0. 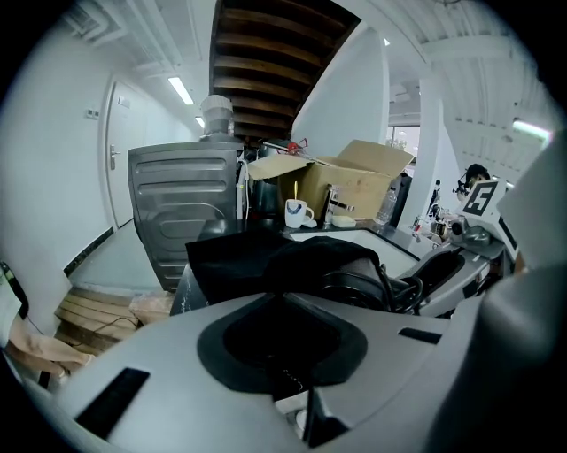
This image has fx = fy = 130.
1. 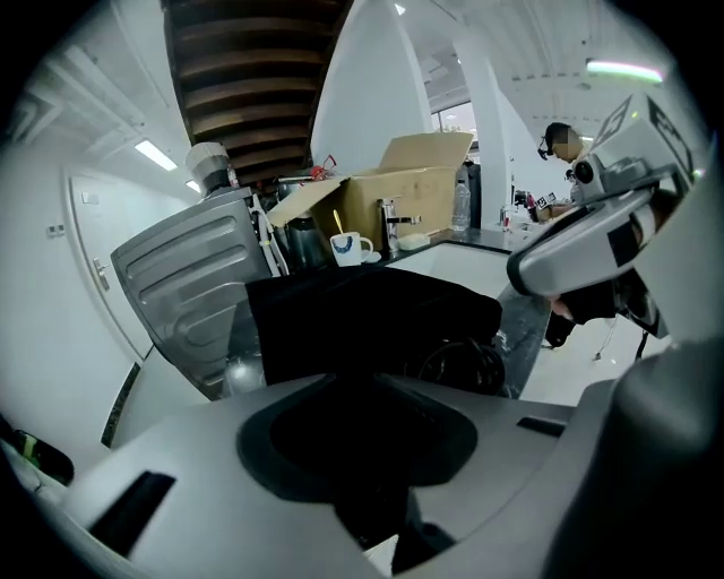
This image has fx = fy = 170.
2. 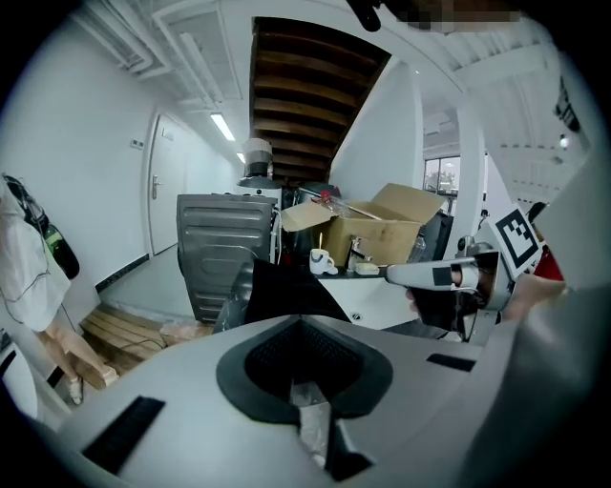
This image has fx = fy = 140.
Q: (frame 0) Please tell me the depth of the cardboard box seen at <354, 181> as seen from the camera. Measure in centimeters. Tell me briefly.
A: 57.8 cm.
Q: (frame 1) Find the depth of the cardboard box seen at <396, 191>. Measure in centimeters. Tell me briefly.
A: Somewhere near 52.9 cm.
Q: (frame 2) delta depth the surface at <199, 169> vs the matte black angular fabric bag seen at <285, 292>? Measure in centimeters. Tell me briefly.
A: Around 212.3 cm, I think.
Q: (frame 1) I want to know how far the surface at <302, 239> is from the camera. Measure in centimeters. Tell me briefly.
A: Close to 140.2 cm.
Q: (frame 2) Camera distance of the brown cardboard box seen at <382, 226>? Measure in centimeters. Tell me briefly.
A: About 67.6 cm from the camera.
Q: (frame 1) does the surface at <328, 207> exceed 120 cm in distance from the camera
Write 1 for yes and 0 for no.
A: 0
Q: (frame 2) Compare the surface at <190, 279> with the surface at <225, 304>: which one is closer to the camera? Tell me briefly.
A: Looks like the surface at <225, 304>.
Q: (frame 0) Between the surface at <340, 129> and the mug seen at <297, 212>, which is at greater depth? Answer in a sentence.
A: The surface at <340, 129> is deeper.
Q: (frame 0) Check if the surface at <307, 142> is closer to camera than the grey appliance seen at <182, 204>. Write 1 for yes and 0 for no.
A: 0
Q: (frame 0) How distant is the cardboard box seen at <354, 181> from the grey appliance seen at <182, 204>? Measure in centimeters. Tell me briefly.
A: Roughly 80.6 cm in a straight line.
